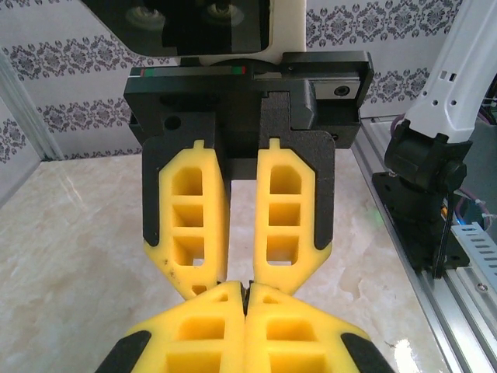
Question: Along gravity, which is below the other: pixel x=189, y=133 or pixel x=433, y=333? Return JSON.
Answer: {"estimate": "pixel x=433, y=333"}

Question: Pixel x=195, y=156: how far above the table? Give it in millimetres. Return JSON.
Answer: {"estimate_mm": 296}

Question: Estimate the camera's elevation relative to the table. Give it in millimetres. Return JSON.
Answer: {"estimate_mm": 353}

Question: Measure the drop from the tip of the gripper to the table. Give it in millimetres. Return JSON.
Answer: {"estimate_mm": 268}

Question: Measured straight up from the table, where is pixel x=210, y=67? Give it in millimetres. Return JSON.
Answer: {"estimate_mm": 316}

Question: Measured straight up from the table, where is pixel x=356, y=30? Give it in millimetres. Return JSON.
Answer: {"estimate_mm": 193}

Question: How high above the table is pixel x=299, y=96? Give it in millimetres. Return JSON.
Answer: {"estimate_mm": 308}

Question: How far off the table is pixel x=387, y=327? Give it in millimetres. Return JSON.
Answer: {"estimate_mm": 0}

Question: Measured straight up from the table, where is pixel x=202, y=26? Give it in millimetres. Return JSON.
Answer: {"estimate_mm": 336}

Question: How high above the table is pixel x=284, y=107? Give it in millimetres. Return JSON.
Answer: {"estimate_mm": 306}

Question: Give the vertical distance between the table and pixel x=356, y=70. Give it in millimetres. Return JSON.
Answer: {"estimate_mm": 309}

